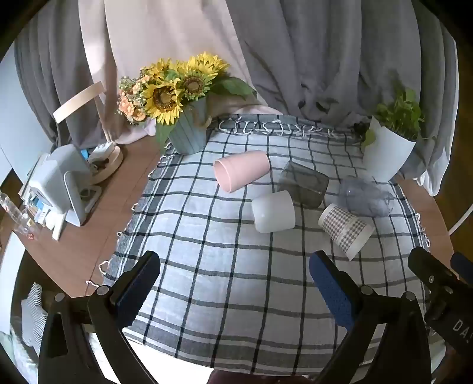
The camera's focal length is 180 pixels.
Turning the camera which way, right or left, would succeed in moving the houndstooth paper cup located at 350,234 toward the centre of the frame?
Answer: right
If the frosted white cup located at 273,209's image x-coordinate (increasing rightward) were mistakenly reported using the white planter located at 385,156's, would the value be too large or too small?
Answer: too large
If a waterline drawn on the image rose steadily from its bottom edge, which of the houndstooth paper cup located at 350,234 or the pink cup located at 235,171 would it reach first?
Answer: the houndstooth paper cup
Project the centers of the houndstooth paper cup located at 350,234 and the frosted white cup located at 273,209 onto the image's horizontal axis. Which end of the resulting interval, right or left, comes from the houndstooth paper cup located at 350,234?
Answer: right
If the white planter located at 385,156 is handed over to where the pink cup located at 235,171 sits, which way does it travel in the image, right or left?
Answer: left
